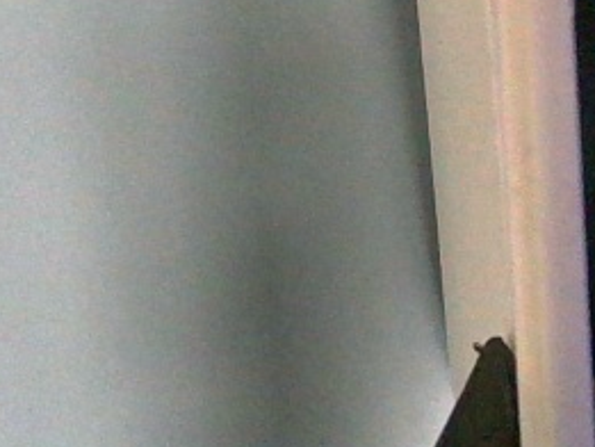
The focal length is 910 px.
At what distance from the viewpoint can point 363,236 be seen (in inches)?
10.49

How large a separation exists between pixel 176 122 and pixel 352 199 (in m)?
0.056

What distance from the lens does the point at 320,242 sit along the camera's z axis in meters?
0.268

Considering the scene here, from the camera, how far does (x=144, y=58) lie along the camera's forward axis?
27.6 centimetres

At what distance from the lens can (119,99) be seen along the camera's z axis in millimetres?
276

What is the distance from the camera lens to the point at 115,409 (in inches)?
10.71

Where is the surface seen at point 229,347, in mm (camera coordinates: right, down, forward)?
(-19, 36, 269)

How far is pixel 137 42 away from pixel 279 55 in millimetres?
42

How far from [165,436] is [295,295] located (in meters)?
0.055

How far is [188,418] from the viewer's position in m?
0.270

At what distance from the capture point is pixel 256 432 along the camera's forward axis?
267 mm

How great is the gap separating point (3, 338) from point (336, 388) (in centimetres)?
9.7

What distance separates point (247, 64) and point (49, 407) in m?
0.114

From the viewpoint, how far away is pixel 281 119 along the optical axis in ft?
0.888

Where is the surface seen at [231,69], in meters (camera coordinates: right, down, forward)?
(-0.019, -0.045, 0.273)

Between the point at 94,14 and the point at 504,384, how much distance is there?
222mm

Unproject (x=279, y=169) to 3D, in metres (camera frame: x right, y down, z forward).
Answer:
(-0.005, -0.016, 0.270)

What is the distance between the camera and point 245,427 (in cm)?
26.8
